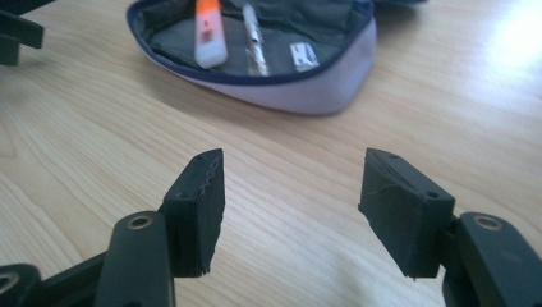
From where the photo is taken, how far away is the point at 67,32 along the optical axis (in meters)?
0.344

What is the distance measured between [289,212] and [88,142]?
0.537ft

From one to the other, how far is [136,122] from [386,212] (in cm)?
19.9

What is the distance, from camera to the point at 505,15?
0.253 m

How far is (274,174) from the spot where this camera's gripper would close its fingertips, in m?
0.059

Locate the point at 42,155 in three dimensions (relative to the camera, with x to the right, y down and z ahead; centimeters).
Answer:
(-17.1, 0.2, 20.7)

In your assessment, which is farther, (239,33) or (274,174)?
(239,33)

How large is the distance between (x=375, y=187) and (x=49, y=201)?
19.8cm

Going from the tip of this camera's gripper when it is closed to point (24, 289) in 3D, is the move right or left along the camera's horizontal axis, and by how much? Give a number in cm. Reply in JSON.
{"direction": "left", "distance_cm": 5.4}

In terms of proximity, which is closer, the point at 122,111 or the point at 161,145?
the point at 161,145

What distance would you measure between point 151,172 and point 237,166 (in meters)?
0.058

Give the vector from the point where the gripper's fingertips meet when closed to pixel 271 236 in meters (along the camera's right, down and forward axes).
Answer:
(-0.008, 0.037, 0.034)

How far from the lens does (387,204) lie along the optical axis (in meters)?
0.084

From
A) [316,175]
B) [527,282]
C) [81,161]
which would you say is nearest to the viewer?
[527,282]

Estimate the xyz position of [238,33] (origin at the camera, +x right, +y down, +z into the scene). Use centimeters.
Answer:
(-3.1, -11.7, 27.3)

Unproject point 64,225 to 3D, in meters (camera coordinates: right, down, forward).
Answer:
(-0.123, 0.044, 0.165)

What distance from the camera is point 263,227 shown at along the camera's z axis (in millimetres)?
150

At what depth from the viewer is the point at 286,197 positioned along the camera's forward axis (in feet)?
0.524

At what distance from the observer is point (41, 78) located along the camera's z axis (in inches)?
11.03

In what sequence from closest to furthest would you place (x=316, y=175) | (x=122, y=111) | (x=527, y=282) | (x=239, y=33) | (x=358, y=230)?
(x=527, y=282), (x=358, y=230), (x=316, y=175), (x=122, y=111), (x=239, y=33)

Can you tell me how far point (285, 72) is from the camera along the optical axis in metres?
0.224

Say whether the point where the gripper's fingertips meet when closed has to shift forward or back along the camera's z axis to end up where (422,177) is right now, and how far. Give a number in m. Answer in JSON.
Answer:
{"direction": "back", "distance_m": 0.034}

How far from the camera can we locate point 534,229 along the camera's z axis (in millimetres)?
133

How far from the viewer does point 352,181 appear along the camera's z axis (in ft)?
0.530

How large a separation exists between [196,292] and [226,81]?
128 millimetres

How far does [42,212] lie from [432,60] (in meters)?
0.301

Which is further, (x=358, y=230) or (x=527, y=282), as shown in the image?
(x=358, y=230)
